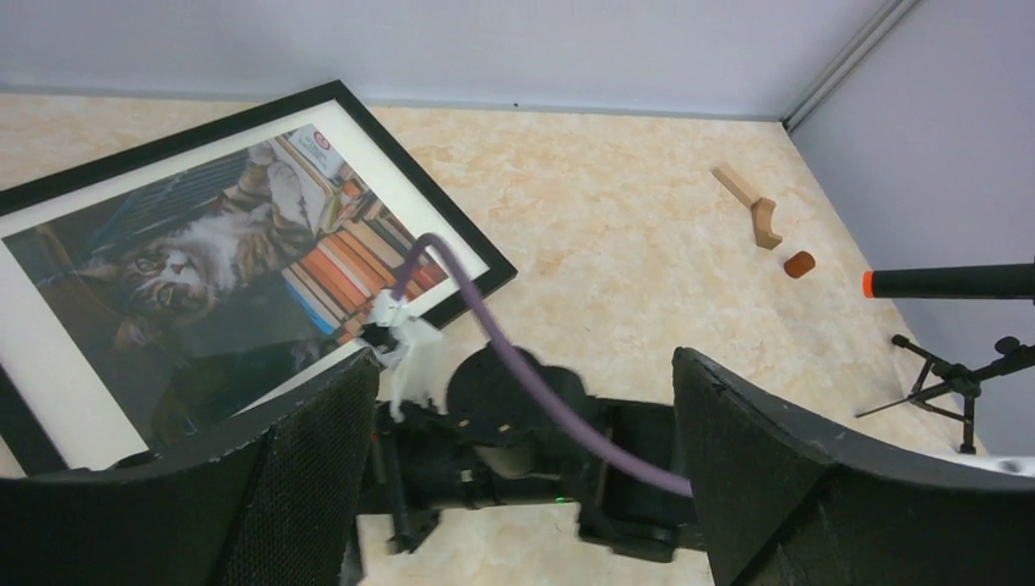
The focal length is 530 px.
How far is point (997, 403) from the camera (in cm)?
73.5
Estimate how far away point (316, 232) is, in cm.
55.9
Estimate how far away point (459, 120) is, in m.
0.709
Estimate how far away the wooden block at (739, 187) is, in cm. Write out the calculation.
Physical size ≈ 8.0 cm
Edges: (717, 166), (755, 203)
Size in the image = √((755 − 717)² + (203 − 166)²) = 53 px
Distance = focal length × physical size ÷ size in the image = 530 × 8.0 ÷ 53 = 80.0 cm
